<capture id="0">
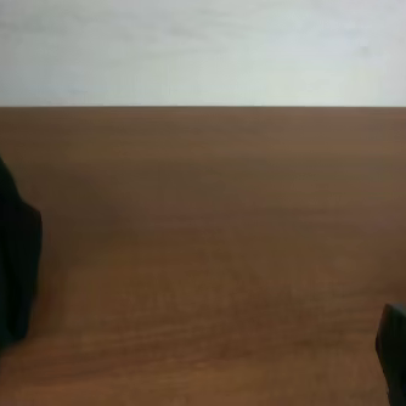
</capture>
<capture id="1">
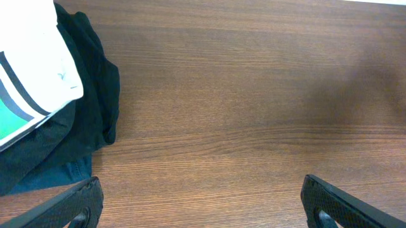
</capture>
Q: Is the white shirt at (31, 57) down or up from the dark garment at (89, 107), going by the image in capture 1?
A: up
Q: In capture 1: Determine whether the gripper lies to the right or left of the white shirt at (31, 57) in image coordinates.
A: right
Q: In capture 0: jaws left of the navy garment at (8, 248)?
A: no
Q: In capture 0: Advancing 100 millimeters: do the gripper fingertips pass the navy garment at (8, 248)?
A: no
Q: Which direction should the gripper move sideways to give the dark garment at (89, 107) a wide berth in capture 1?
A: right
